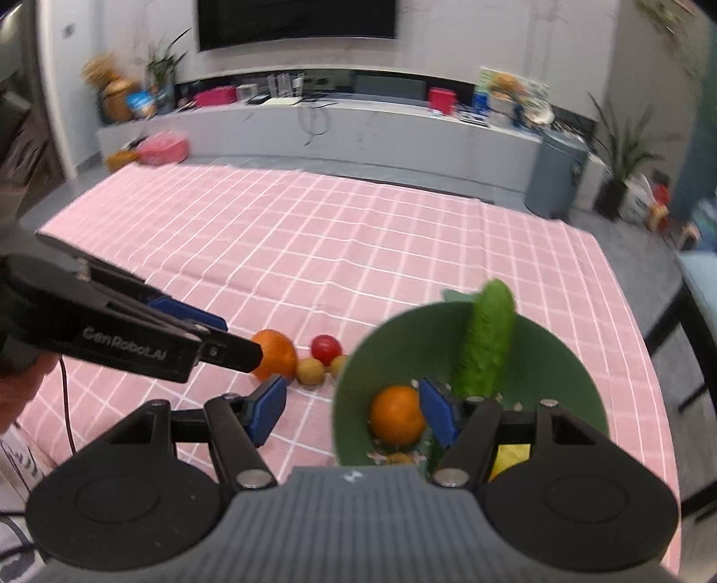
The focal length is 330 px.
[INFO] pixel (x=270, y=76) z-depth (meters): 1.609
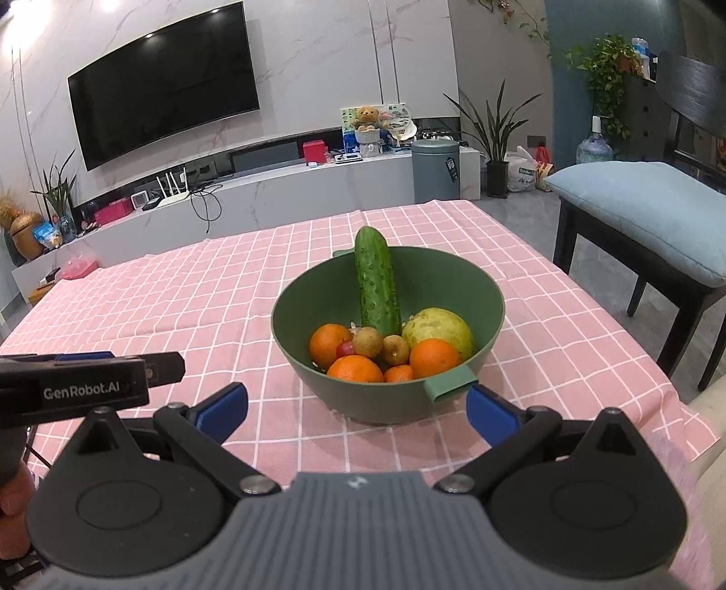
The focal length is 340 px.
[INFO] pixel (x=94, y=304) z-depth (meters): 0.542
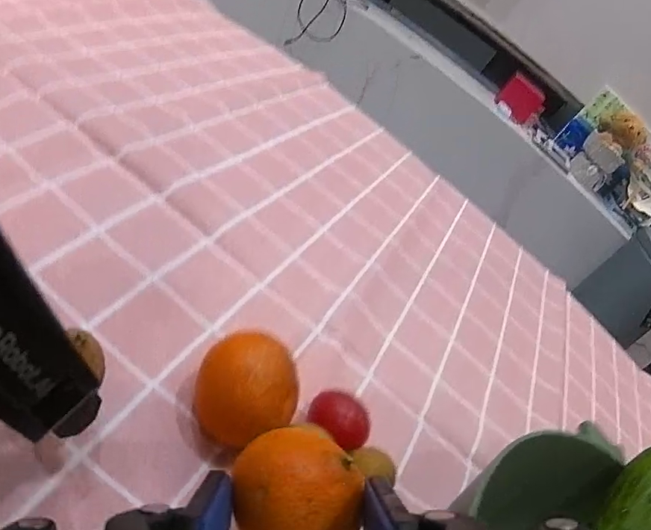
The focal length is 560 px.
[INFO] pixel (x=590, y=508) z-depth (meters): 0.231
